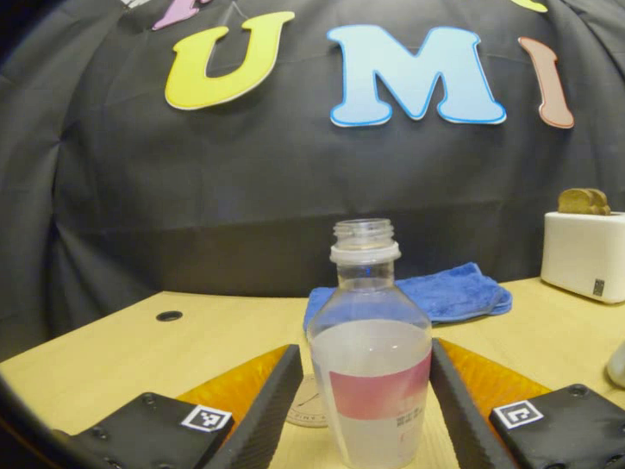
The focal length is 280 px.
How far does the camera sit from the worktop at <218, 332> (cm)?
~44.3 centimetres.
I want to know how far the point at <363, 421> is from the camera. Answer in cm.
~11.4 centimetres.
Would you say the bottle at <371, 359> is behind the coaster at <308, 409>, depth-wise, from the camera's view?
Nope.
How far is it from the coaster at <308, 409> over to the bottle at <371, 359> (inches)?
~7.1 inches.
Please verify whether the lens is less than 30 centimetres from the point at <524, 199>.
Nope.
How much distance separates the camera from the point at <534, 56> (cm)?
~39.2 centimetres.
